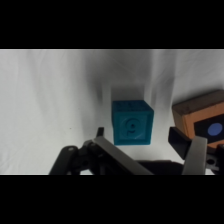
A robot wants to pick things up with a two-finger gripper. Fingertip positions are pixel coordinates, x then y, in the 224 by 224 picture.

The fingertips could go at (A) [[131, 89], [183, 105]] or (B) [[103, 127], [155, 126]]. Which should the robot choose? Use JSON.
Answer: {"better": "B", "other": "slips"}

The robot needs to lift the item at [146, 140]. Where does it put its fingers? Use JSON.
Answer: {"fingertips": [[108, 132], [155, 108]]}

